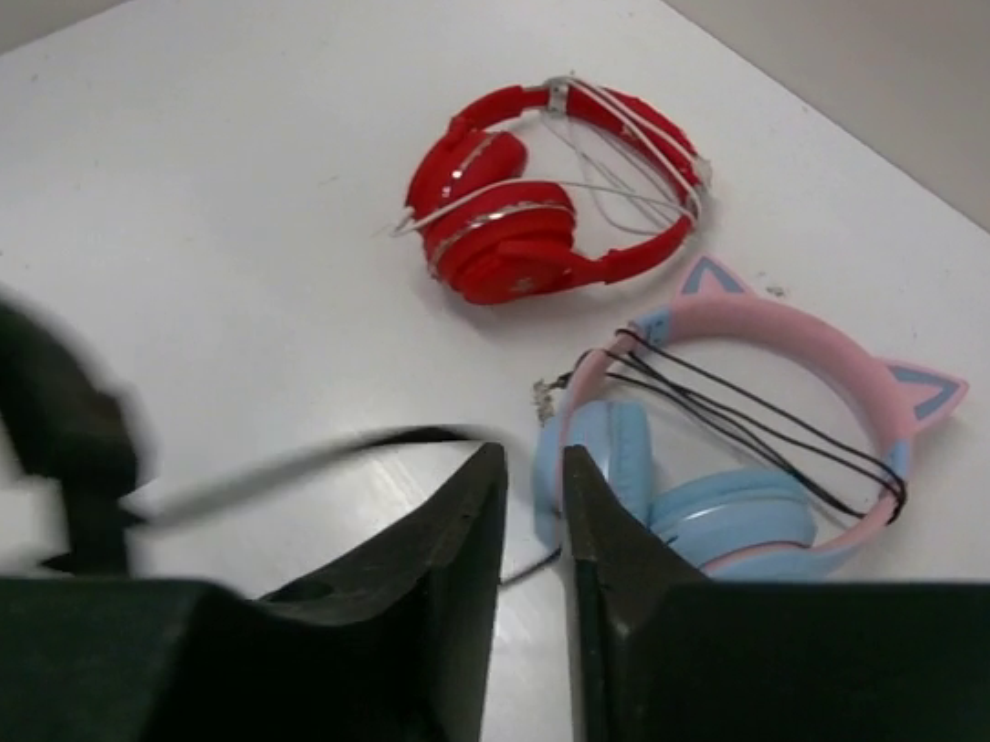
Q: Which is it in the photo: is the headset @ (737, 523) to the left or to the right of the red headphones?
A: Right.
Q: Is the red headphones narrow enough for the fingers, given they open to 20 inches? (yes/no)
A: Yes.
Q: From what you can see on screen, is the headset up or down from the red headphones?
A: Down.
